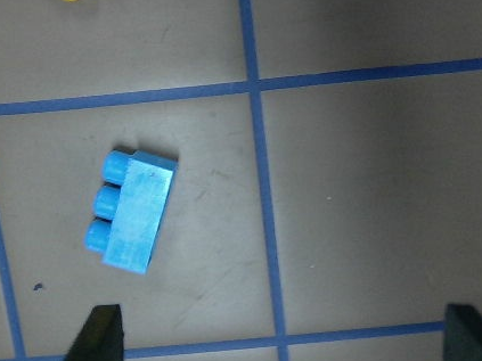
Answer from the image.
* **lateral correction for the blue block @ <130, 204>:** Left.
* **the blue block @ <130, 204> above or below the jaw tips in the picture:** Above.
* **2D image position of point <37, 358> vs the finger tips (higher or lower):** Lower.
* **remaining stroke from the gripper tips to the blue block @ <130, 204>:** 270 mm.
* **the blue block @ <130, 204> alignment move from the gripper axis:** 109 mm to the left, 39 mm down.
